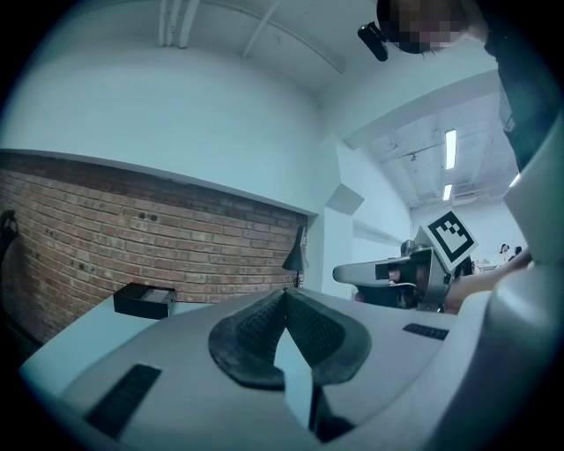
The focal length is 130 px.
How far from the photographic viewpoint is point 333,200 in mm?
997

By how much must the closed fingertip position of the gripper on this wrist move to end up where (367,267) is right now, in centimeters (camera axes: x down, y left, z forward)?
(0.3, -9.9, 4.1)

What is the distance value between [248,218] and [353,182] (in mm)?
881

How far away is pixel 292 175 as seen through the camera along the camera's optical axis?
3.074 ft

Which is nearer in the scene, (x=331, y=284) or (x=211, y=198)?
(x=211, y=198)

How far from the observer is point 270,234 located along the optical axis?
36.75 inches

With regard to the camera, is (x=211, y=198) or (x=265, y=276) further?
(x=265, y=276)

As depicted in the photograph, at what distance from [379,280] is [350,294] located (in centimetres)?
119.2

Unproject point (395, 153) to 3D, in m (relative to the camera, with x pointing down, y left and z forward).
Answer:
(-1.388, -2.208, 2.001)

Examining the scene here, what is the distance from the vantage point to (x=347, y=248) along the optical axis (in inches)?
43.21

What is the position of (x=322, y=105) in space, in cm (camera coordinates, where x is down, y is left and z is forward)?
(-148.2, -48.9, 130.3)

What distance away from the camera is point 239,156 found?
0.727m

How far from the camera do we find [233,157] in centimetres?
70.6

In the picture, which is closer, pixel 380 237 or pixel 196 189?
pixel 196 189

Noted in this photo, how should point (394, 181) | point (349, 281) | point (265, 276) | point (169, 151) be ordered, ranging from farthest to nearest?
point (394, 181) > point (265, 276) > point (169, 151) > point (349, 281)

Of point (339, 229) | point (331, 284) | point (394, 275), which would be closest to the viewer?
point (394, 275)

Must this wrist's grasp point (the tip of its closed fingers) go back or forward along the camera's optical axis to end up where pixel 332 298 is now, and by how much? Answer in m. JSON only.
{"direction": "back", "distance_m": 0.024}

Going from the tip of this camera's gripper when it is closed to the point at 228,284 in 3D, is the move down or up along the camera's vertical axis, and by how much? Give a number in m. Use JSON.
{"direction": "down", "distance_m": 0.317}

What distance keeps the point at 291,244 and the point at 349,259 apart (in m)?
0.555

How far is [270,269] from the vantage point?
890mm

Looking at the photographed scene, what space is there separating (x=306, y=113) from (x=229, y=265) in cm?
159.3

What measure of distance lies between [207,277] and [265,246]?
414mm

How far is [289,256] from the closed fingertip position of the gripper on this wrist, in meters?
0.587

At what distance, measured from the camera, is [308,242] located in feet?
3.536

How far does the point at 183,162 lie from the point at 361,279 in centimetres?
82.9

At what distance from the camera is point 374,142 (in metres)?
1.925

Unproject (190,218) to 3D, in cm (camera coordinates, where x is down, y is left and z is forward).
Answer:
(-3.1, 52.3, 66.1)
